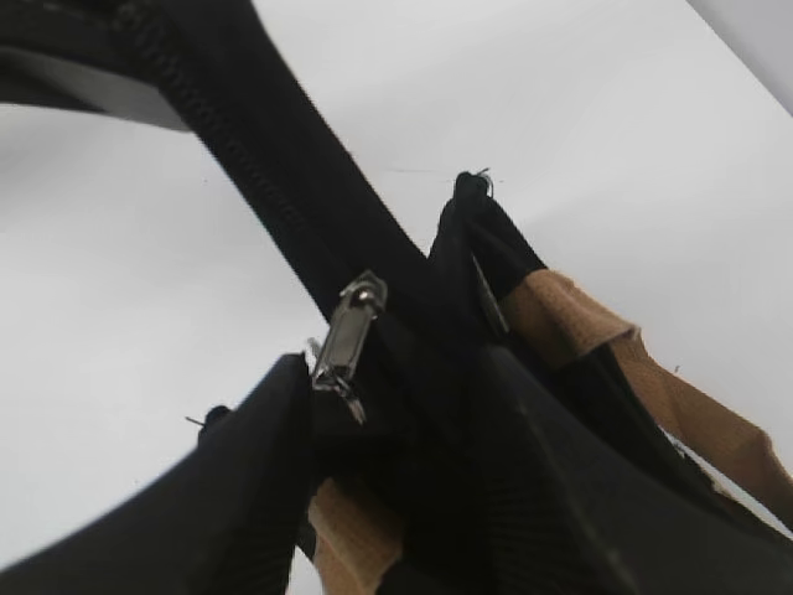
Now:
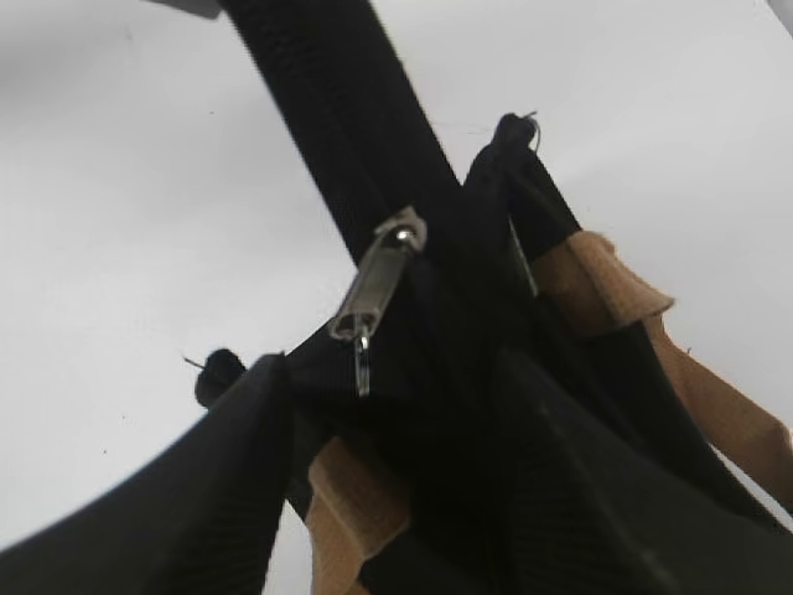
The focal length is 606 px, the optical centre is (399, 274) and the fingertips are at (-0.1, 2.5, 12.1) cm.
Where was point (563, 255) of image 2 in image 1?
[523, 294]
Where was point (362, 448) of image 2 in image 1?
[353, 482]
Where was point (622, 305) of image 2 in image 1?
[580, 336]
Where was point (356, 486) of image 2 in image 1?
[349, 524]
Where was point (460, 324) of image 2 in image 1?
[431, 363]
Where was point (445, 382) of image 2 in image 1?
[422, 417]
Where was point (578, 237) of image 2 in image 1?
[534, 276]
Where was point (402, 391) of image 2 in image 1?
[386, 431]
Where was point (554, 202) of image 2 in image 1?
[513, 245]
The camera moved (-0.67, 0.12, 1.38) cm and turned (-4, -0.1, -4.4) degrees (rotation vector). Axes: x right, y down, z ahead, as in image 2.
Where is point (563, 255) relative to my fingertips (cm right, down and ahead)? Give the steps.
In image 1: (523, 294)
Lens distortion: small
With the camera's turn undone = (523, 294) rotated by (4, 0.1, 4.4) degrees = (524, 261)
Parallax in x = 524 - 563 = -39 px
Pixels from centre = 524 - 399 = 125 px
Depth = (focal length * move right - pixels from centre * move ahead) / parallax = (606 * (-0.67) - 125 * 1.38) / (-39) = (-406.02 - 172.5) / (-39) = -578.52 / (-39) = 14.8 cm
Right of the camera = (x - centre x) * depth / focal length = (563 - 399) * 14.8 / 606 = 4.0 cm
Down from the camera = (y - centre y) * depth / focal length = (255 - 274) * 14.8 / 606 = -0.5 cm
Offset = (right, down, depth) - fingertips = (4.0, -0.5, 14.8) - (-0.1, 2.5, 12.1) = (4.1, -3.0, 2.7) cm
Between the fingers? no
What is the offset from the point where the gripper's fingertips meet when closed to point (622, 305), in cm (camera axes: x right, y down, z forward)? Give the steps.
In image 1: (580, 336)
Lens distortion: small
With the camera's turn undone = (580, 336) rotated by (4, 0.1, 4.4) degrees = (577, 307)
Parallax in x = 577 - 622 = -45 px
Pixels from centre = 577 - 399 = 178 px
Depth = (focal length * move right - pixels from centre * move ahead) / parallax = (606 * (-0.67) - 178 * 1.38) / (-45) = (-406.02 - 245.64) / (-45) = -651.66 / (-45) = 14.5 cm
Right of the camera = (x - centre x) * depth / focal length = (622 - 399) * 14.5 / 606 = 5.3 cm
Down from the camera = (y - centre y) * depth / focal length = (305 - 274) * 14.5 / 606 = 0.7 cm
Offset = (right, down, depth) - fingertips = (5.3, 0.7, 14.5) - (-0.1, 2.5, 12.1) = (5.4, -1.8, 2.4) cm
Between the fingers? no
